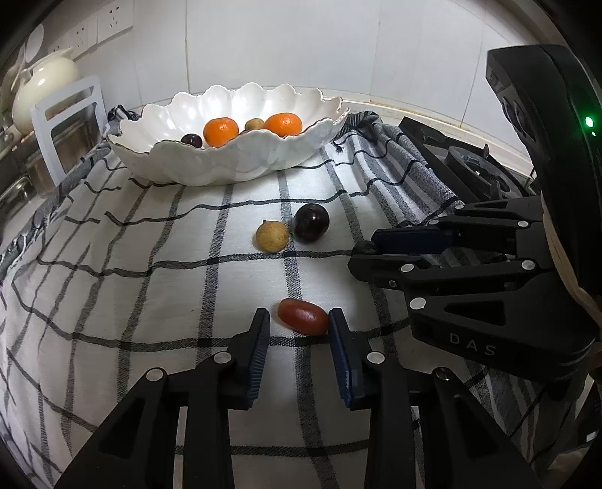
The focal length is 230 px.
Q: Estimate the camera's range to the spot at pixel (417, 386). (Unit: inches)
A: 2.4 in
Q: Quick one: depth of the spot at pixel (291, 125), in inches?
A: 9.6 in
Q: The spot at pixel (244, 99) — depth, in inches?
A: 12.4 in
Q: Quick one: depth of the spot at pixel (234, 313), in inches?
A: 5.1 in
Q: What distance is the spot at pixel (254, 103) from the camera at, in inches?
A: 12.4 in
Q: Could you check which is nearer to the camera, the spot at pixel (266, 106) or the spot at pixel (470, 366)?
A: the spot at pixel (470, 366)
